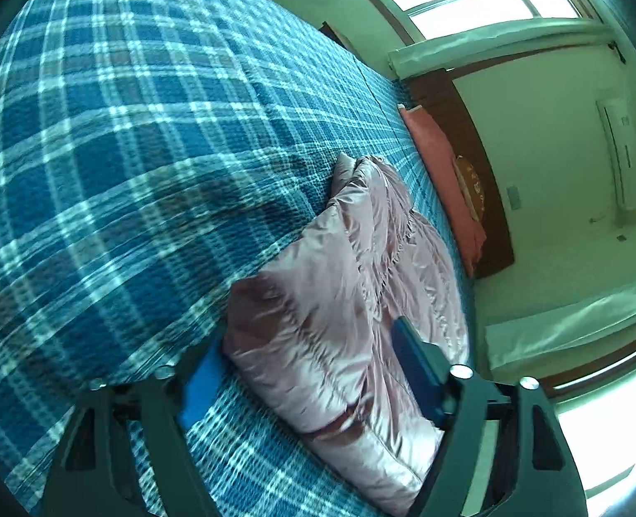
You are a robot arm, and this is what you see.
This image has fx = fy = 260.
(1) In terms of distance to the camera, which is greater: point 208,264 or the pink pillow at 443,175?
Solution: Farther: the pink pillow at 443,175
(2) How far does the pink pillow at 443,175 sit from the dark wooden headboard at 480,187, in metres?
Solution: ~0.335 m
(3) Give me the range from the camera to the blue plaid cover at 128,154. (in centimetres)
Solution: It's roughly 8.6 cm from the lens.
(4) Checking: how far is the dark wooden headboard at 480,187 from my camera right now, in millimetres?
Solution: Somewhere near 1277 mm.
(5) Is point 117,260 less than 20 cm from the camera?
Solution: yep
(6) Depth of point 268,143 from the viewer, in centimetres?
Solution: Its depth is about 17.3 cm.
